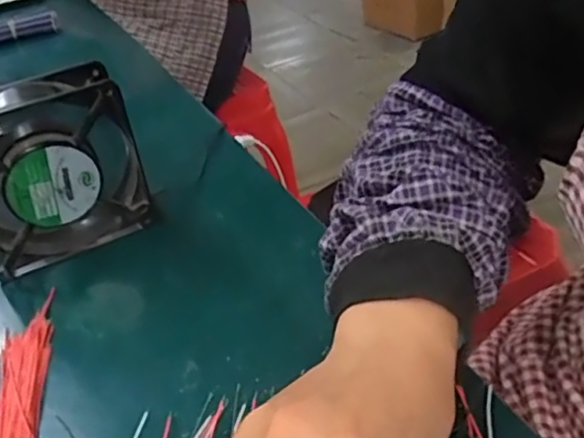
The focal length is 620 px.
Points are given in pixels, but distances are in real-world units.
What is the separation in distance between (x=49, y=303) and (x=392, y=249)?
0.229 metres

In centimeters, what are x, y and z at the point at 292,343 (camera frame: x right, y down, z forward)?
(0.0, 7.2, 35.6)

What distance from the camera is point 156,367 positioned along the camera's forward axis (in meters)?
0.355

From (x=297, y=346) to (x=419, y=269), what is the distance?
9.7 cm

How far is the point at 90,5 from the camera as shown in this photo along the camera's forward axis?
98.4 centimetres

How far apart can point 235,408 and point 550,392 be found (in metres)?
0.227

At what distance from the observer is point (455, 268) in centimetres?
29.7

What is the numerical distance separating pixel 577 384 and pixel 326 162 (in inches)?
54.95

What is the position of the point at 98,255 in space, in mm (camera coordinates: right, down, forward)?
(-139, 26, 438)

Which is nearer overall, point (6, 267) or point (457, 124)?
point (457, 124)

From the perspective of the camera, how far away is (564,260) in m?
0.614

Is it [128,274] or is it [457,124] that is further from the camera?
[128,274]

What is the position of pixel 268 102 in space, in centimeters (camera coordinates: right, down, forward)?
(-4.6, -23.2, 123.4)

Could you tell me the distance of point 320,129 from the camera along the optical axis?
6.046ft

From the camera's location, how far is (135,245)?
0.441 m

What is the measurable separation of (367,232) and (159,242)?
0.186 meters

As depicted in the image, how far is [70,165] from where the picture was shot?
39.8 centimetres

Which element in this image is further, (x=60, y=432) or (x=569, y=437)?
(x=569, y=437)

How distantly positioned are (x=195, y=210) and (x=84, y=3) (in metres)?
0.672

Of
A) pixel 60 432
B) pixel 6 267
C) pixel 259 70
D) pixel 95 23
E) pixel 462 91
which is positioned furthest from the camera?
pixel 259 70

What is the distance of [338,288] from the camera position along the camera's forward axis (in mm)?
318

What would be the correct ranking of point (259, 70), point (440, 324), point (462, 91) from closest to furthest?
point (440, 324), point (462, 91), point (259, 70)

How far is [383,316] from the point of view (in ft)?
0.910
